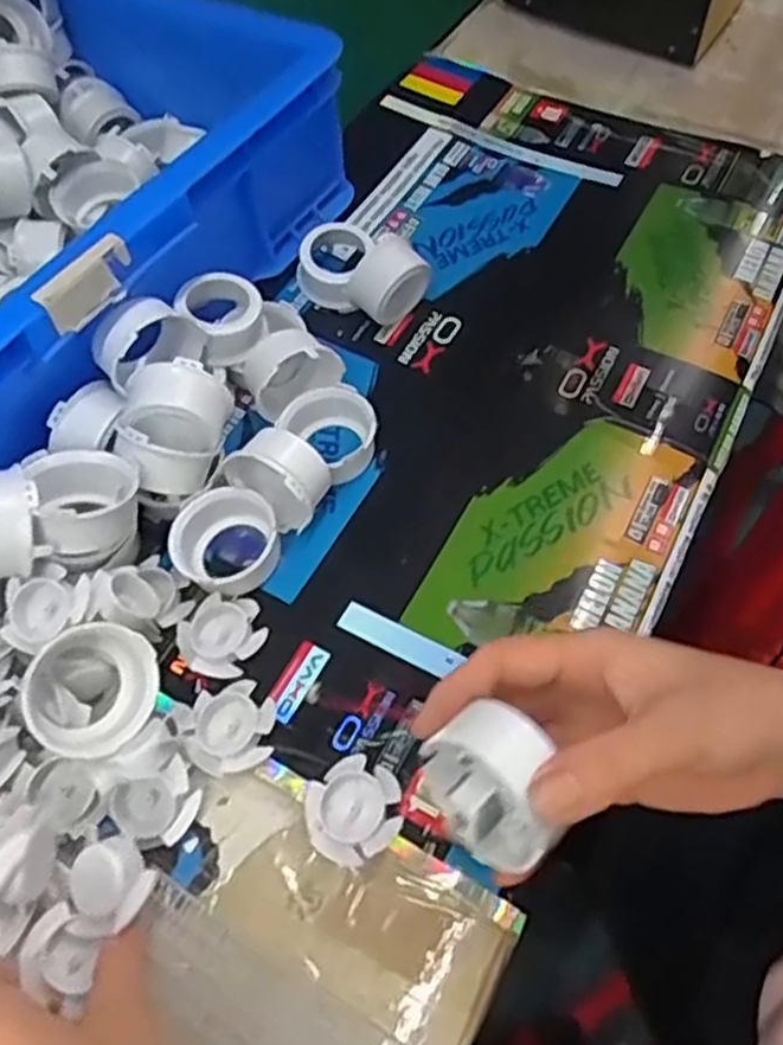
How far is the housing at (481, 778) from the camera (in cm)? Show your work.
Edge pixels: (493, 699), (494, 873)
Actual size ≈ 6.2 cm
Size in pixels = √((494 − 493)² + (873 − 699)²) = 174 px
Focal length ≈ 830 px
Depth = focal length × actual size / size in pixels = 830 × 6.2 / 174 = 29.6 cm
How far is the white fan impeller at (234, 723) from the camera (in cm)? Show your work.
Edge pixels: (232, 683), (232, 774)
Actual size ≈ 4.2 cm
Size in pixels = 774 − 683 = 91 px
Depth = focal length × actual size / size in pixels = 830 × 4.2 / 91 = 38.3 cm
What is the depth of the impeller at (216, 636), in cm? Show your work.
Edge pixels: (176, 634), (268, 634)
Actual size ≈ 4.5 cm
Size in pixels = 268 − 176 = 92 px
Depth = focal length × actual size / size in pixels = 830 × 4.5 / 92 = 40.6 cm
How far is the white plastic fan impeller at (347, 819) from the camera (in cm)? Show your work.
Edge pixels: (354, 754), (354, 870)
Actual size ≈ 5.0 cm
Size in pixels = 870 − 754 = 116 px
Depth = focal length × actual size / size in pixels = 830 × 5.0 / 116 = 35.8 cm
